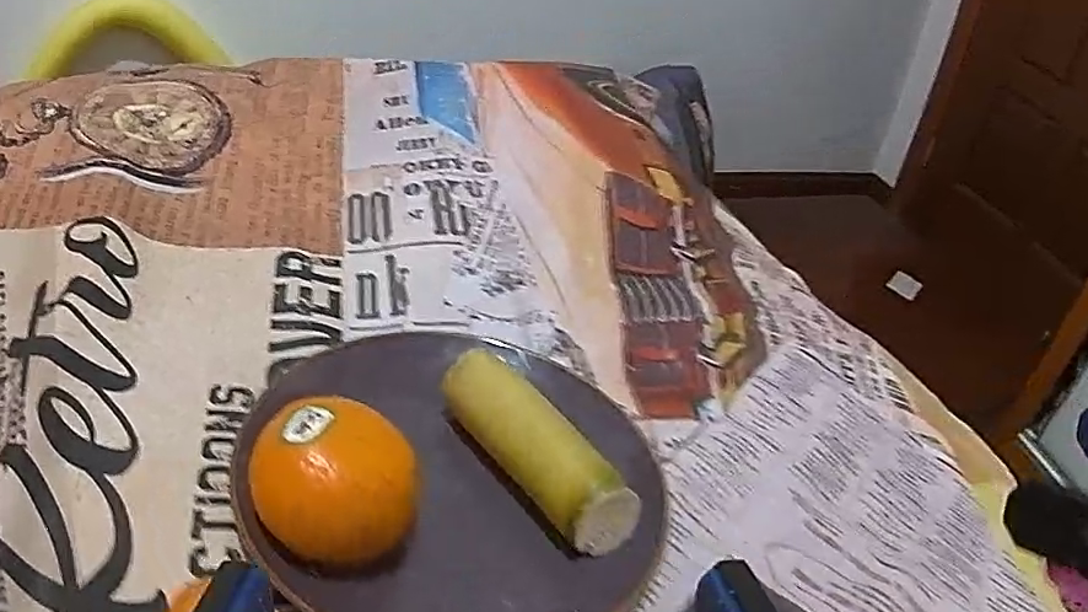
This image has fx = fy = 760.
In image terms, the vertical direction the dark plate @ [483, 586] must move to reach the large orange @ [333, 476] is up.
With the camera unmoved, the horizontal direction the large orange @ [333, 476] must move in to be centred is right.
